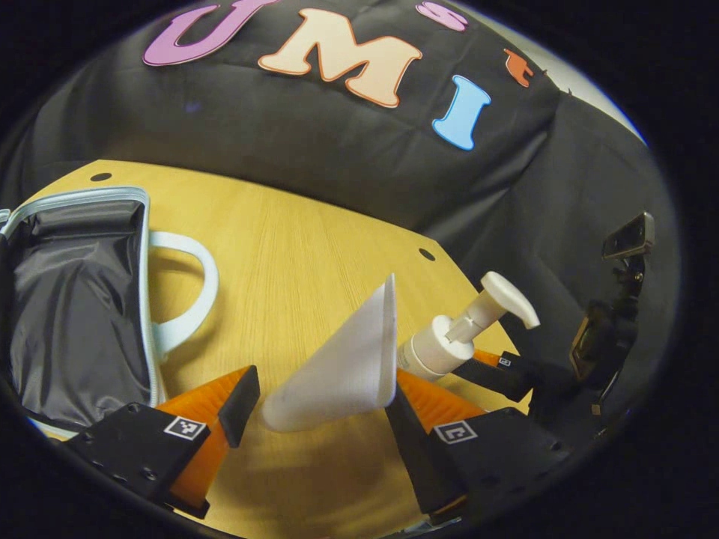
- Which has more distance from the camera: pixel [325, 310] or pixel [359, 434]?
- Pixel [325, 310].
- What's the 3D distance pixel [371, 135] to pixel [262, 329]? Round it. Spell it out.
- Fifty-two centimetres.
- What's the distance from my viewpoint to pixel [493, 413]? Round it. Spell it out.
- Seven centimetres.
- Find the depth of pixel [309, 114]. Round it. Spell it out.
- Forty-one centimetres.
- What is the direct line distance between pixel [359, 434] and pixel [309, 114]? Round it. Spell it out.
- Sixty-one centimetres.
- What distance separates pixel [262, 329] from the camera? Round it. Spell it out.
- Twenty-two centimetres.
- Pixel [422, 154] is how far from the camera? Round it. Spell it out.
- Fifty-four centimetres.
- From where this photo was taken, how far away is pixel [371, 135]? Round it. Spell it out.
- Forty-nine centimetres.
